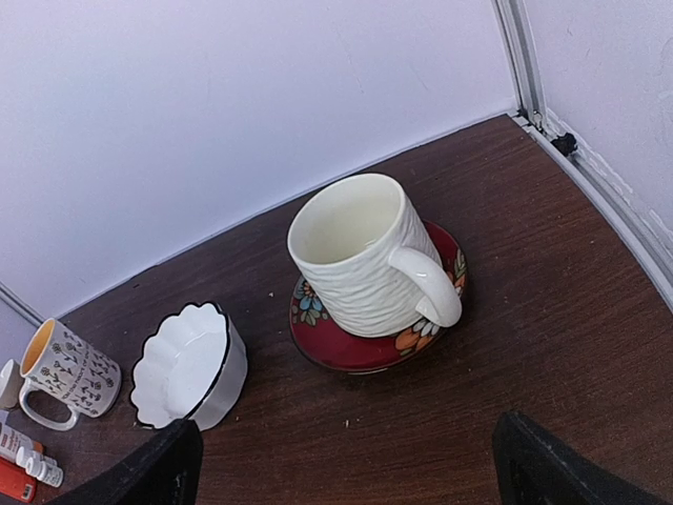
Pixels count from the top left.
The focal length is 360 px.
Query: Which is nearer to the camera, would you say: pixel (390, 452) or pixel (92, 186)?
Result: Pixel (390, 452)
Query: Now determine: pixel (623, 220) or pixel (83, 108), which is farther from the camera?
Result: Pixel (83, 108)
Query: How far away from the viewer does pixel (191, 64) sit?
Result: 0.380 meters
